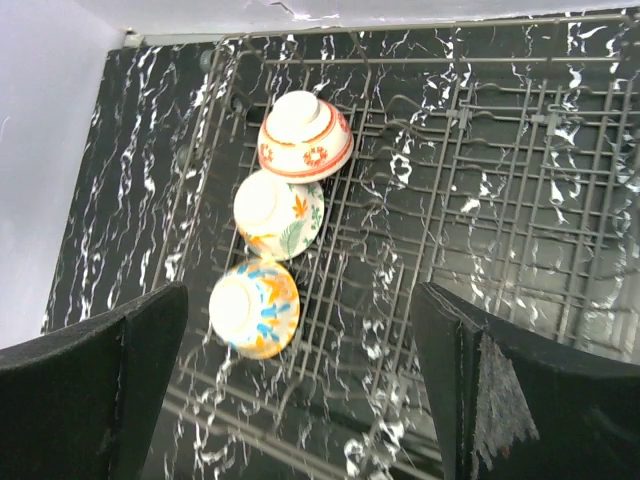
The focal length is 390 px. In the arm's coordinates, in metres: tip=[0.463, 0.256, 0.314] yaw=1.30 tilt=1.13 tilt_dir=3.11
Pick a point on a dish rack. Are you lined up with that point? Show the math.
Dish rack: at (487, 184)
Where the gripper would land if it went straight down: (430, 307)
Error right in the image ≈ 0.066 m
Error up in the image ≈ 0.125 m
Image right, in the arm's axes = (cos(yaw), sin(yaw)) = (cos(1.30), sin(1.30)) = (0.267, 0.964)
Image up, in the arm's axes = (-sin(yaw), cos(yaw)) = (-0.964, 0.267)
Move = error right · image right + error up · image up = 0.066 · (0.267, 0.964) + 0.125 · (-0.964, 0.267) = (-0.103, 0.097) m
Target = tip + move = (0.463, 0.256) + (-0.103, 0.097) = (0.360, 0.353) m
Length of the move = √((-0.103)² + 0.097²) = 0.141 m
Lined up (within 0.02 m)? 0.141 ≥ 0.02, so no
